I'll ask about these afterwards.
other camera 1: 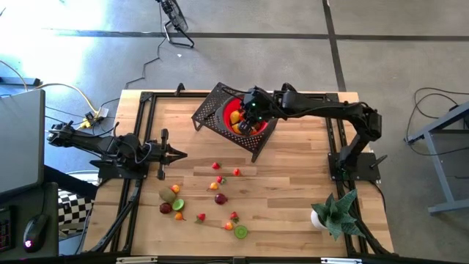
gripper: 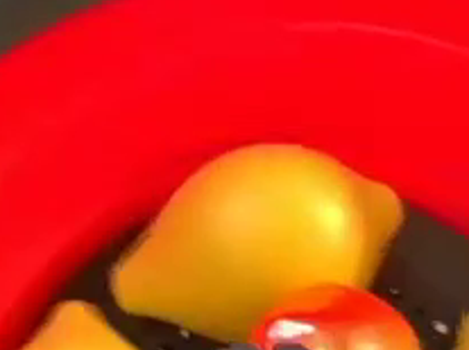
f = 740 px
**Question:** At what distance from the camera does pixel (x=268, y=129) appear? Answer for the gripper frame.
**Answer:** About 15.3 cm.

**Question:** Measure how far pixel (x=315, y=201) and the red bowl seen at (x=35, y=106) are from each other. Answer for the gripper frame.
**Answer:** About 5.5 cm.

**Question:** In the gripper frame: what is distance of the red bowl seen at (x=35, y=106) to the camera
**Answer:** About 13.7 cm.

